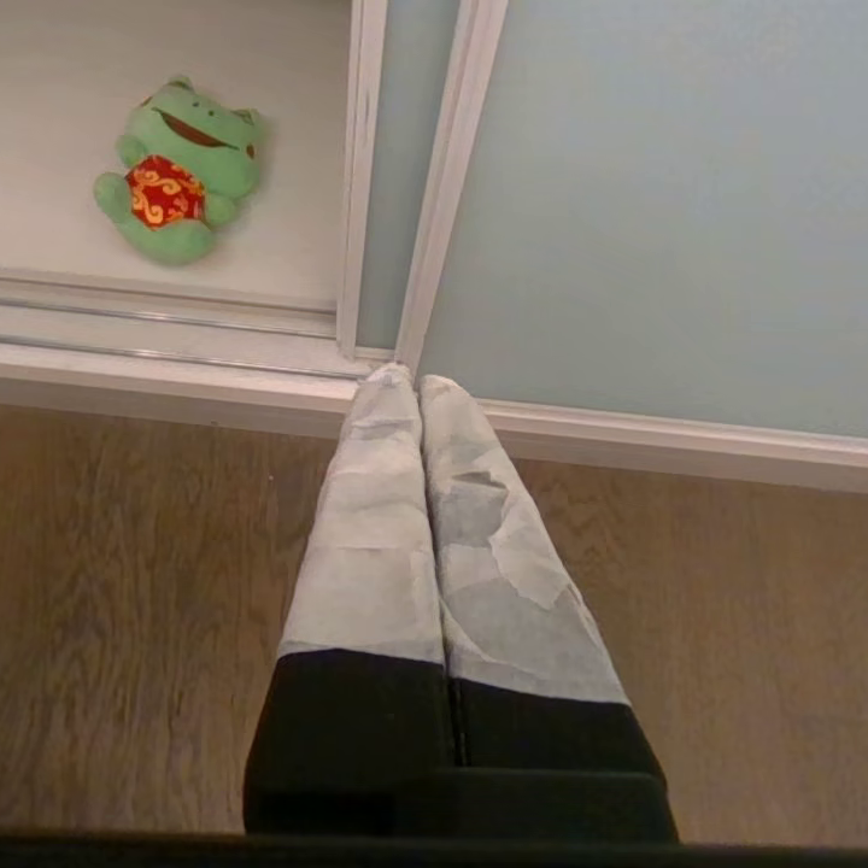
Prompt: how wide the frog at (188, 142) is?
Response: 12.8 cm

